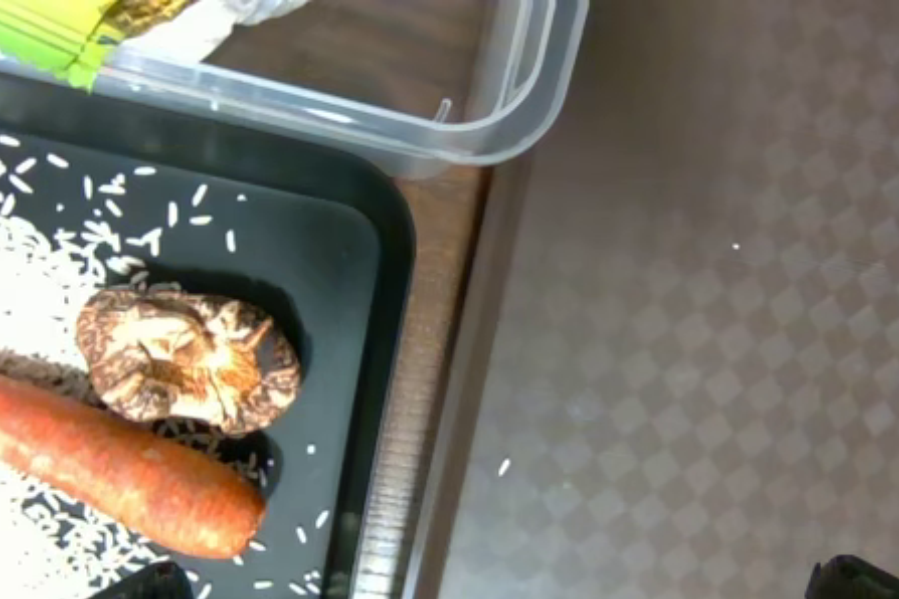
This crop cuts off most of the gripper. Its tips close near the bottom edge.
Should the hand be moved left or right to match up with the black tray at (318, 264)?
Left.

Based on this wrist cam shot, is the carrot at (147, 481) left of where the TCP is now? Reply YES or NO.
YES.

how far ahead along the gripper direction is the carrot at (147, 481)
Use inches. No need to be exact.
3 in.

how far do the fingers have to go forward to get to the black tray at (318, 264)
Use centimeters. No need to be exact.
14 cm.

